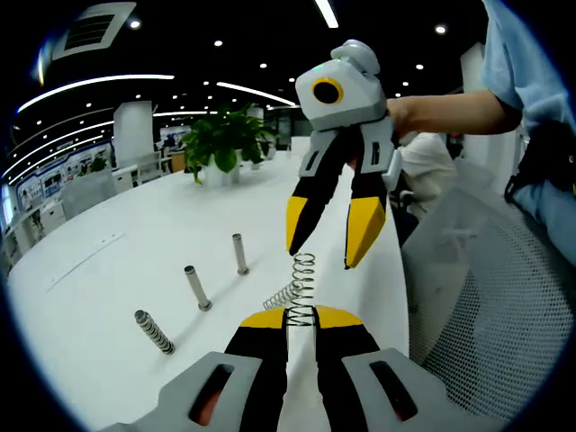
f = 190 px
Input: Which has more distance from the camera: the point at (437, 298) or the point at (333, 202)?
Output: the point at (333, 202)
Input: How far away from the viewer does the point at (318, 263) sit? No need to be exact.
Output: 11 in
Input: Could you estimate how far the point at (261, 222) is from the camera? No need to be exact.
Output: 16 in
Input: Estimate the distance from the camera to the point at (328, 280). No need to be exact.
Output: 10 in
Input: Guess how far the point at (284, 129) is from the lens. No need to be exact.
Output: 222 in
